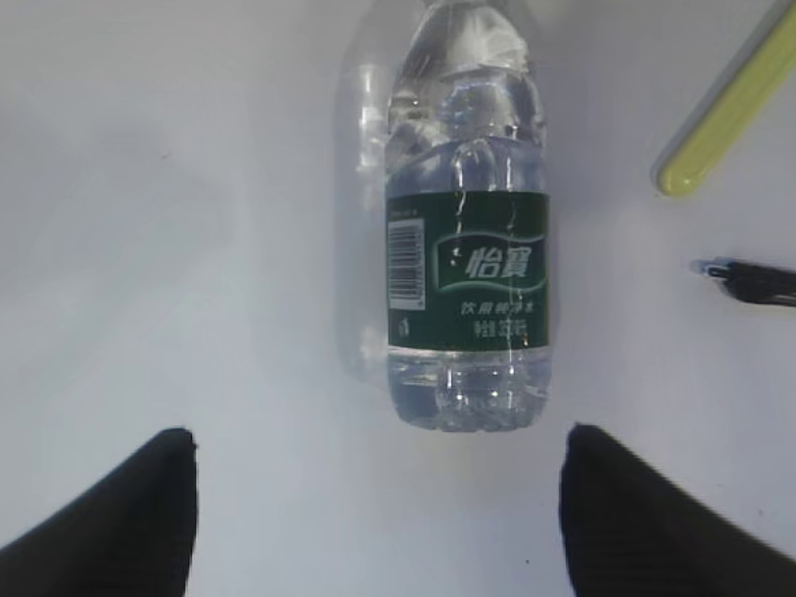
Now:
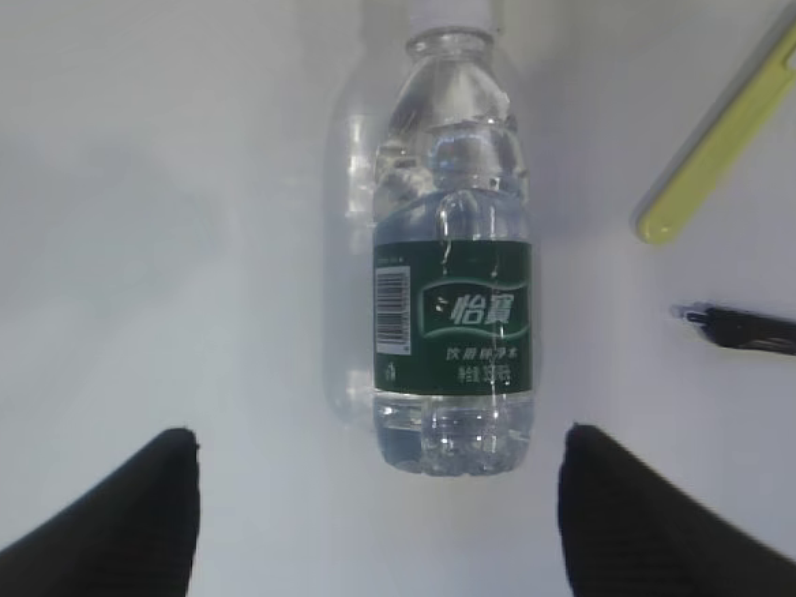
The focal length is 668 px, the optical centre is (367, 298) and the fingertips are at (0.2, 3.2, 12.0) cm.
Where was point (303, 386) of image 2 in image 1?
[316, 343]
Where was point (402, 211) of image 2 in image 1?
[416, 163]
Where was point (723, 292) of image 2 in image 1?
[744, 247]
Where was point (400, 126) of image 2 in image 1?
[411, 75]
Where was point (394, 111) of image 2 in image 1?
[406, 59]
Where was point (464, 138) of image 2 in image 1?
[479, 86]
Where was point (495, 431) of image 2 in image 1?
[511, 387]
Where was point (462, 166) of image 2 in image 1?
[477, 115]
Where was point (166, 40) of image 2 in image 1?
out of view
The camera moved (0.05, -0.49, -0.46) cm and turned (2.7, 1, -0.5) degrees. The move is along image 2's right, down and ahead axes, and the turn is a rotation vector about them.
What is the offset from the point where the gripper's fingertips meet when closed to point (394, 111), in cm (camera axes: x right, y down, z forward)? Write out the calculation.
In image 1: (406, 59)
Lens distortion: small, but the parallax is too slight for a reliable depth
Depth by eye ≈ 25.6 cm
Right of the camera = (x - centre x) · depth / focal length = (394 - 367) · 25.6 / 668 = 1.0 cm
Down from the camera = (y - centre y) · depth / focal length = (111 - 298) · 25.6 / 668 = -7.2 cm
From the fingertips = (right, down, depth) - fingertips = (1.0, -7.2, 25.6) - (0.2, 3.2, 12.0) = (0.8, -10.4, 13.6) cm
Between the fingers? no
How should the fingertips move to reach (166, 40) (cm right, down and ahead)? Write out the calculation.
In image 1: out of view, so can't triangulate
Depth by eye ≈ 27.8 cm
Right of the camera ≈ -8.2 cm
Down from the camera ≈ -10.6 cm
From the fingertips = (right, down, depth) - fingertips = (-8.2, -10.6, 27.8) - (0.2, 3.2, 12.0) = (-8.4, -13.8, 15.8) cm
Between the fingers? no
